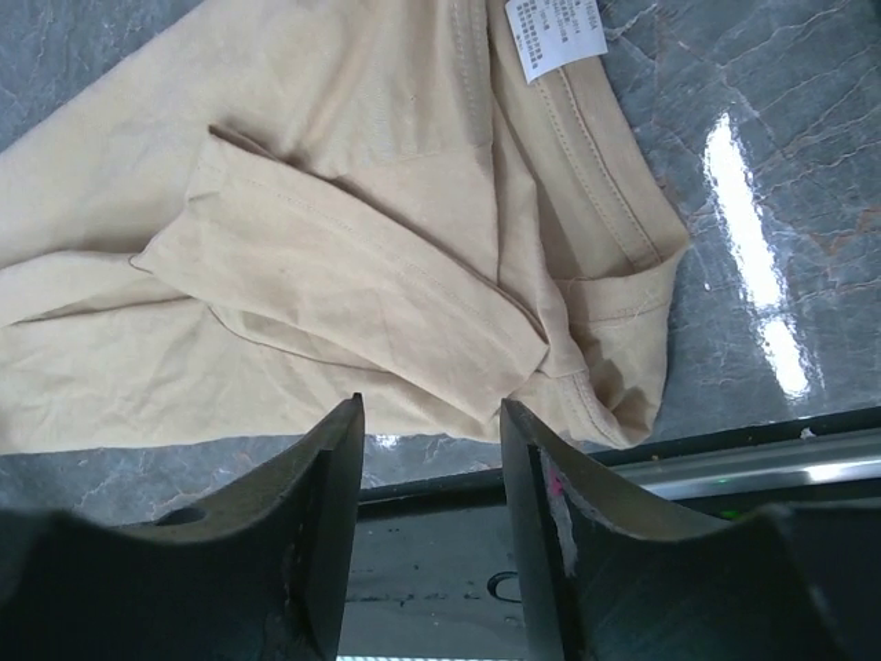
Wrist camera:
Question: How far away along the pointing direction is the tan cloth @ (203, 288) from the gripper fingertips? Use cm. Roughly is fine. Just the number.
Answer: 12

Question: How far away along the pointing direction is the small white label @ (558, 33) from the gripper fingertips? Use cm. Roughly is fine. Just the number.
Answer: 12

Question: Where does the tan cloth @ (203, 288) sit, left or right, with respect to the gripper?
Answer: left

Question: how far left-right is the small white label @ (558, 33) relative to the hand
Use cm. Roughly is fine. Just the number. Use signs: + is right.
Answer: 5

